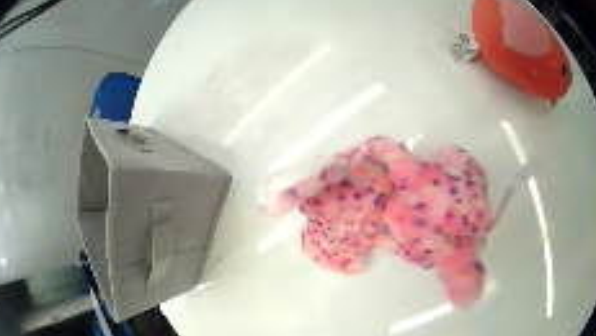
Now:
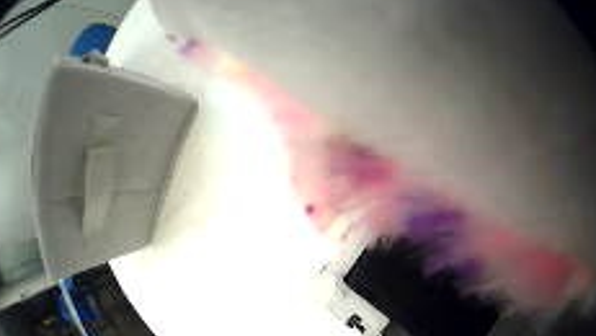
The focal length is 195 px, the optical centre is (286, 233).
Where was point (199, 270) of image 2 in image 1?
[243, 307]
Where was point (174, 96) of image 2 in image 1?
[214, 174]
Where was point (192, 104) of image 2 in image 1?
[228, 177]
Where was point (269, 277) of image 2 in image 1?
[300, 314]
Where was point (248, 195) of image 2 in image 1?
[280, 252]
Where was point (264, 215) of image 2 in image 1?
[293, 267]
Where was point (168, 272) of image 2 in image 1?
[215, 309]
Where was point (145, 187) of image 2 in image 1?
[195, 246]
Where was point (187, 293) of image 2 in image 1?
[231, 326]
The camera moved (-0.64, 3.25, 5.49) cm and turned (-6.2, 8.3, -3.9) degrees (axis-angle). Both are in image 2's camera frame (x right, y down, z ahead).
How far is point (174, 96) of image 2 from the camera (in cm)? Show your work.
Match in image 1: (214, 174)
Lens distortion: too large to triangulate
Estimated depth ≈ 15.1 cm
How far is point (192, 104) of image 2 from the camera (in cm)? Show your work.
Match in image 1: (228, 177)
Lens distortion: too large to triangulate
Estimated depth ≈ 17.6 cm
